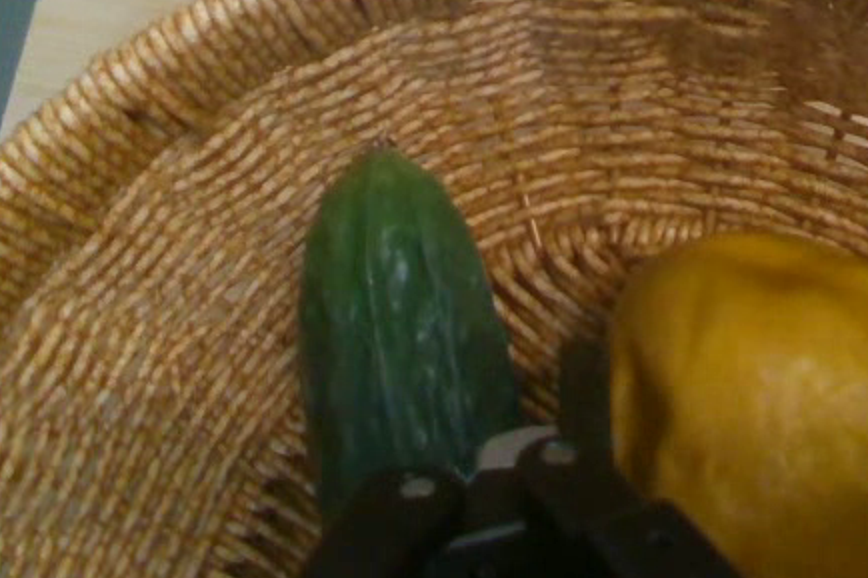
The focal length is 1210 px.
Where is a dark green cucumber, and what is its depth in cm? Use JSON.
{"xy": [407, 363], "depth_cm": 20.4}
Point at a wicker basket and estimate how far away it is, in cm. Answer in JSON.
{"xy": [859, 79], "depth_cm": 20.6}
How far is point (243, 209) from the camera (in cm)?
22.4
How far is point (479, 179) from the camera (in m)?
0.23
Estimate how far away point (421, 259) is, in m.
0.21
